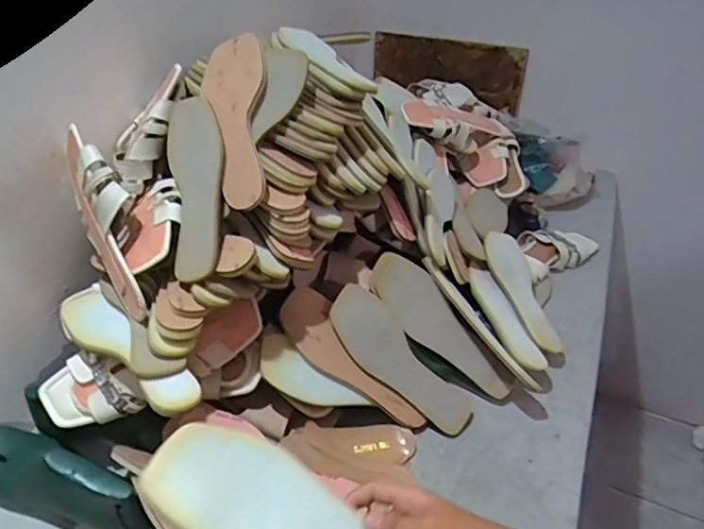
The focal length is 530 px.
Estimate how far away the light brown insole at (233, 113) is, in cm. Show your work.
Endpoints: (236, 36), (236, 210)
Physical span ≈ 21.5 cm
Span in the image = 210 - 36 = 174 px
Distance from the camera = focal length · physical span / span in the image = 530 · 21.5 / 174 = 65.5 cm
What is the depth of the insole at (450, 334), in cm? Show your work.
Endpoints: (381, 255), (499, 399)
Physical span ≈ 26.8 cm
Span in the image = √((499 - 381)² + (399 - 255)²) = 186 px
Distance from the camera = focal length · physical span / span in the image = 530 · 26.8 / 186 = 76.4 cm
